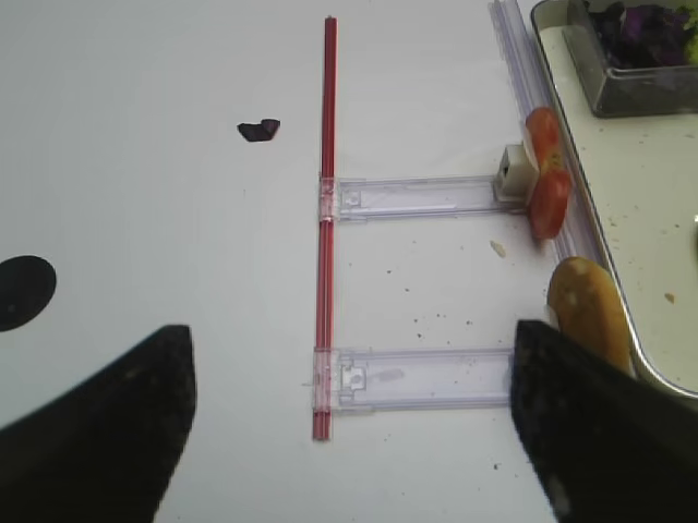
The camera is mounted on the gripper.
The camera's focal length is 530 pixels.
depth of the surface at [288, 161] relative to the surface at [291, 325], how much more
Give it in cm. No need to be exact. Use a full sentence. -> The surface at [288, 161] is more remote from the camera than the surface at [291, 325] by 8 cm.
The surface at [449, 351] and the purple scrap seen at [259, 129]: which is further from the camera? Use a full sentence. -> Ranking the surface at [449, 351] and the purple scrap seen at [259, 129] by depth, the farther comes out as the purple scrap seen at [259, 129].
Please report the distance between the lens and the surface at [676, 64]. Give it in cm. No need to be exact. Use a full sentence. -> The distance between the camera and the surface at [676, 64] comes out to 41 cm.
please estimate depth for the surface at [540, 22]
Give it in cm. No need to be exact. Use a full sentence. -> The surface at [540, 22] is at a depth of 49 cm.
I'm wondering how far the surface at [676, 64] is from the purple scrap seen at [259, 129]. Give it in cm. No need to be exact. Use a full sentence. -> The segment joining the purple scrap seen at [259, 129] and the surface at [676, 64] has a length of 33 cm.
